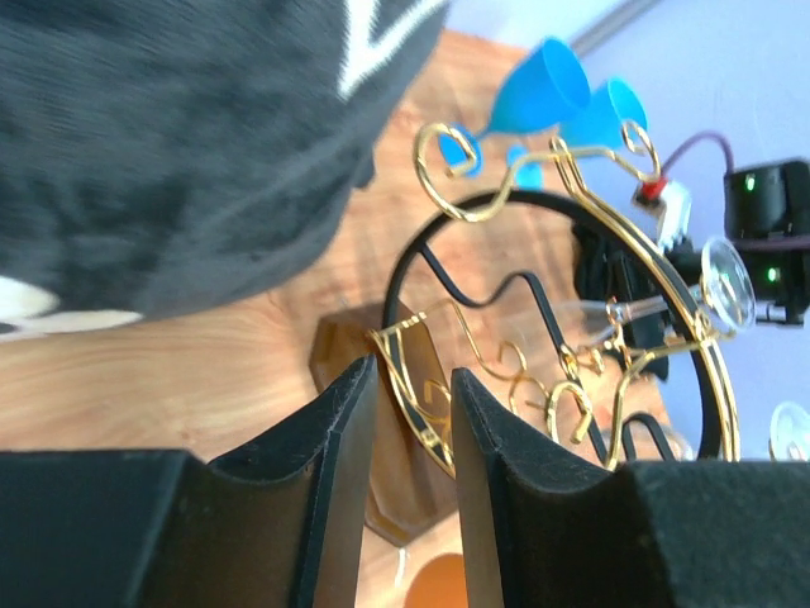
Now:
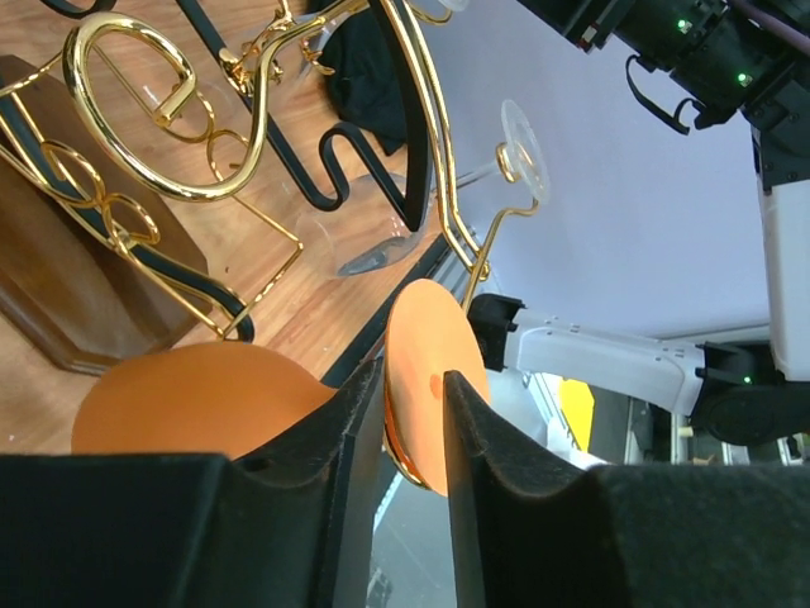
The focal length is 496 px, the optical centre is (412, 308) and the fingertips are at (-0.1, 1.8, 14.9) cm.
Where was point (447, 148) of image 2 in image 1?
[733, 428]
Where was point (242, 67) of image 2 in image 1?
[573, 359]
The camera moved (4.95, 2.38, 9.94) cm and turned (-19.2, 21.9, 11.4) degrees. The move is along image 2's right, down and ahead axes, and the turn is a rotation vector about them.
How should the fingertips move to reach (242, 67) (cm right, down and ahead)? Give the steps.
Match in image 1: (573, 359)
Lens distortion: small
Without the rotation = (573, 359) rotated by (19.2, -21.9, -11.4) degrees = (369, 177)
Parallax in x = 369 - 242 = 127 px
Pixels from centre = 369 - 412 = -43 px
Depth = (focal length * move right - pixels from centre * move ahead) / parallax = (496 * 4.95 - (-43) * 9.94) / 127 = (2455.2 - (-427.42)) / 127 = 2882.62 / 127 = 22.7 cm
Right of the camera = (x - centre x) * depth / focal length = (242 - 412) * 22.7 / 496 = -7.8 cm
Down from the camera = (y - centre y) * depth / focal length = (67 - 308) * 22.7 / 496 = -11.0 cm
From the fingertips = (right, down, depth) - fingertips = (-7.8, -11.0, 22.7) - (-0.1, 1.8, 14.9) = (-7.7, -12.8, 7.8) cm
Between the fingers? no
